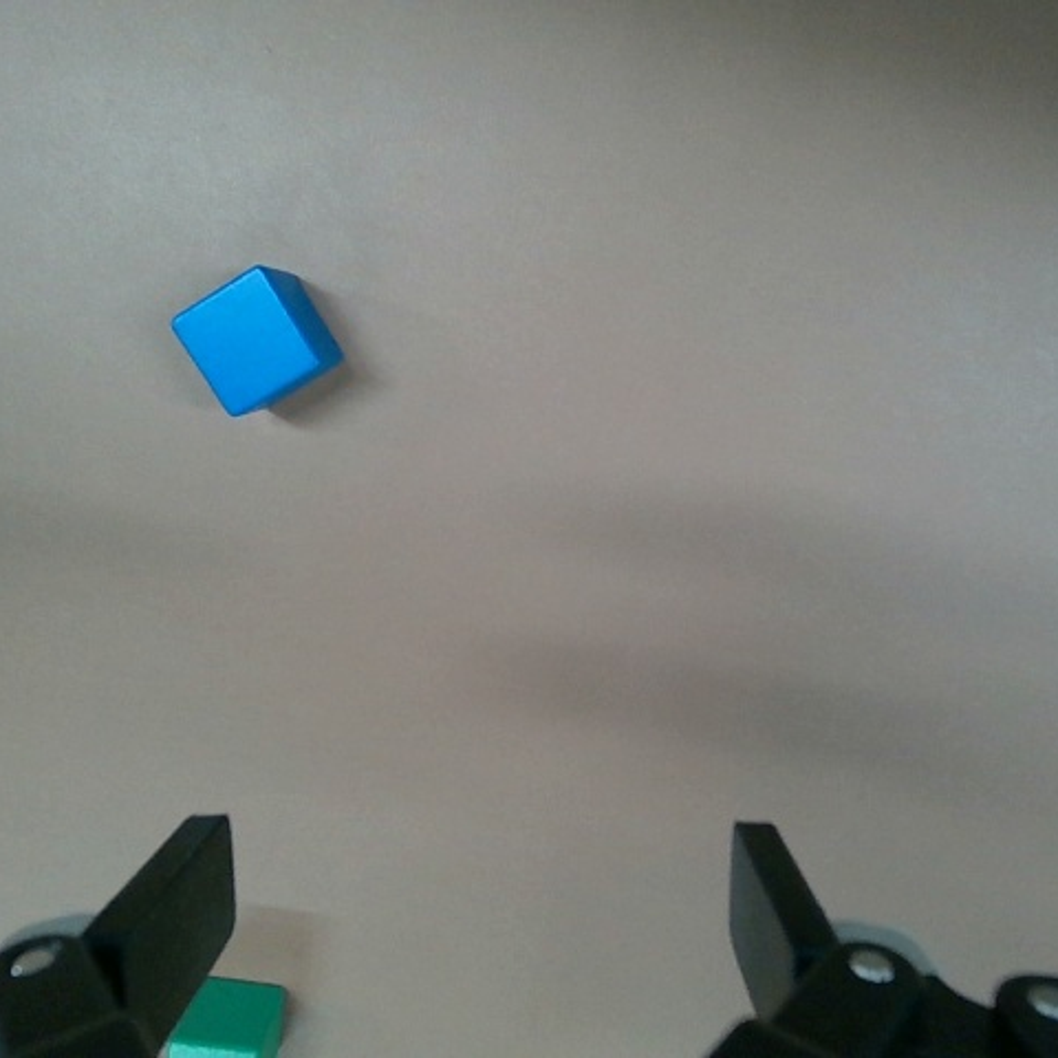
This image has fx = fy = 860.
> Which way should the blue block at (256, 336) slide to reach the farther side edge of the photo, right or left? Return JSON.
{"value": "right"}
> To slide the blue block at (256, 336) away from the centre of the photo, which side of it should I push, right or left? Return JSON.
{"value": "right"}
> Sweeping upward from the bottom border of the picture, would the cube at (230, 1019) be reached after the blue block at (256, 336)? Return JSON.
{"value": "no"}
> Compared with panning right, does panning the camera left carry less or more chance of the cube at (230, 1019) blocking the middle of the view? Return JSON.
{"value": "more"}
